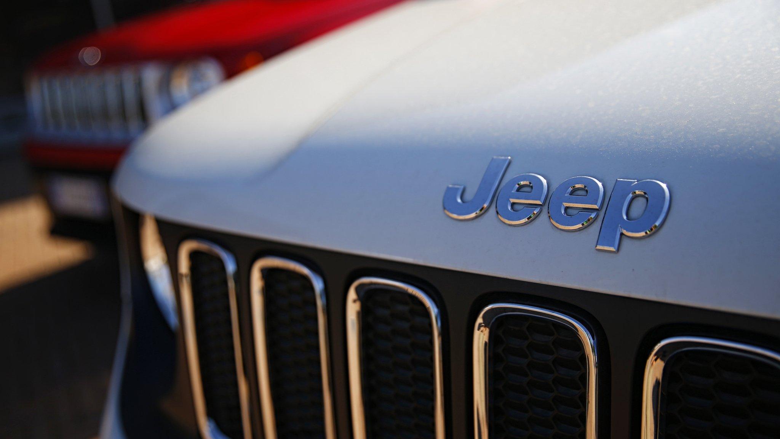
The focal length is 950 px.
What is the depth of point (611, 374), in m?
0.726
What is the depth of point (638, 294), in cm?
69.5
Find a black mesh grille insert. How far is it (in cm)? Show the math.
Position in the image: (294, 354)
Endpoints: (285, 270), (302, 436)
Apparent span = √((302 − 285)² + (436 − 270)²) = 167 px
Physical span ≈ 15.6 cm
Depth = focal length × physical span ÷ apparent span = 950 × 15.6 ÷ 167 = 88.7 cm
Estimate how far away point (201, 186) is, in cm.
91.0
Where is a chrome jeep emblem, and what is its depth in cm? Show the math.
Position in the image: (562, 201)
Endpoints: (444, 193), (667, 212)
Apparent span = √((667 − 444)² + (212 − 193)²) = 224 px
Physical span ≈ 17.2 cm
Depth = focal length × physical span ÷ apparent span = 950 × 17.2 ÷ 224 = 72.9 cm
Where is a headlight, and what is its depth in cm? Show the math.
Position in the image: (157, 269)
Endpoints: (144, 215), (174, 330)
Apparent span = √((174 − 144)² + (330 − 215)²) = 119 px
Physical span ≈ 13.4 cm
Depth = focal length × physical span ÷ apparent span = 950 × 13.4 ÷ 119 = 107.0 cm
